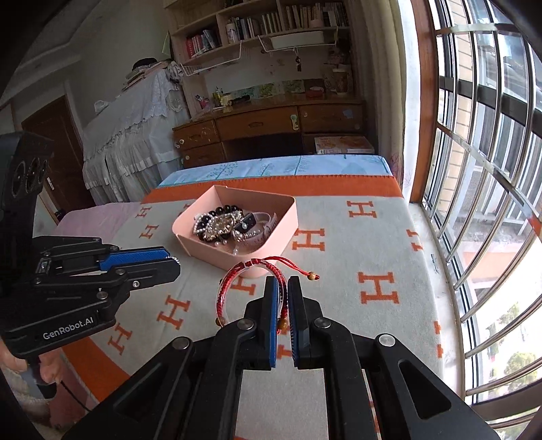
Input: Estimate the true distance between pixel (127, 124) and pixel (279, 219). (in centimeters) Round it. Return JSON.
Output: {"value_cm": 166}
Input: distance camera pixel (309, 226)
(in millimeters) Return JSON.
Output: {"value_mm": 317}
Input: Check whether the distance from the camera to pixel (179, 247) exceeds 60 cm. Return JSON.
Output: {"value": false}
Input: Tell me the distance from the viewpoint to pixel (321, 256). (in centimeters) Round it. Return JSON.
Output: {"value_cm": 27}
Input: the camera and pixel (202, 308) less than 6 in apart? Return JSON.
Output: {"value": false}
